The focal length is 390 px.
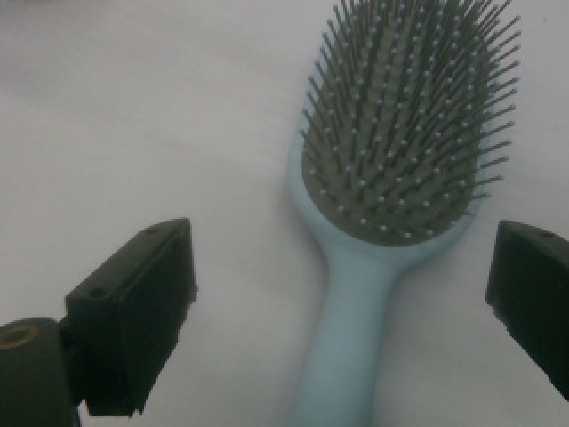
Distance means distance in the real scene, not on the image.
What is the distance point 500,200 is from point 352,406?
0.100 m

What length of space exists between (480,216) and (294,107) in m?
0.090

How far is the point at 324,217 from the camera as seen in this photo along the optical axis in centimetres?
13.1

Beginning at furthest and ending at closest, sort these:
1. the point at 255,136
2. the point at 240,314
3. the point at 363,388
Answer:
the point at 255,136 > the point at 240,314 > the point at 363,388

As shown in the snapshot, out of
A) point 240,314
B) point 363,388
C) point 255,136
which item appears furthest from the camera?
point 255,136

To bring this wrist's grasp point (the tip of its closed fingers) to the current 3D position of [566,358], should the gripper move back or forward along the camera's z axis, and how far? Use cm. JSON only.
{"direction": "back", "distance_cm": 4.2}

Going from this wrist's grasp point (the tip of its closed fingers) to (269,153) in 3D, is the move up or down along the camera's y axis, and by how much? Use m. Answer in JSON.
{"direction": "up", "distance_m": 0.032}

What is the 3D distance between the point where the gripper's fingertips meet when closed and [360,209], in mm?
21

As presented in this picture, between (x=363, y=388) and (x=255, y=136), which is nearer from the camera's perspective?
(x=363, y=388)

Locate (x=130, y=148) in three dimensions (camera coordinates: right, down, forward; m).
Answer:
(-0.065, -0.027, 0.166)

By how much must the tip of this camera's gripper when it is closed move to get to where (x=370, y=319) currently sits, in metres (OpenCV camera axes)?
(0.013, 0.028, 0.013)

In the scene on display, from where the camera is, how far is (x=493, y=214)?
15.2 cm

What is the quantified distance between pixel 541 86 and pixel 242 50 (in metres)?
0.136

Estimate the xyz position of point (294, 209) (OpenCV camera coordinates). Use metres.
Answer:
(0.004, -0.002, 0.156)

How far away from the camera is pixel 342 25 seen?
0.436 feet

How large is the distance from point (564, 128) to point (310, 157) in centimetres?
11.9

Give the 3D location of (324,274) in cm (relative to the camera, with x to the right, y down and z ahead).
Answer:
(1.5, 2.3, 14.8)

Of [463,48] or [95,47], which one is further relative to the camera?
[95,47]

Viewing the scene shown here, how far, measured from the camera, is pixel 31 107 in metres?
0.173

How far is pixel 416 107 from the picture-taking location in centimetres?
12.9

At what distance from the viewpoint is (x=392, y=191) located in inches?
5.02

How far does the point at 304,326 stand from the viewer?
0.468 ft

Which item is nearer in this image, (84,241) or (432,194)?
(432,194)

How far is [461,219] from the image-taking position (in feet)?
0.418

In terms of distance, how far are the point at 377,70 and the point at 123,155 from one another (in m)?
0.108

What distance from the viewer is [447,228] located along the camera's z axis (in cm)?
12.6

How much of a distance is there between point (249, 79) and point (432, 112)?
8.4 centimetres
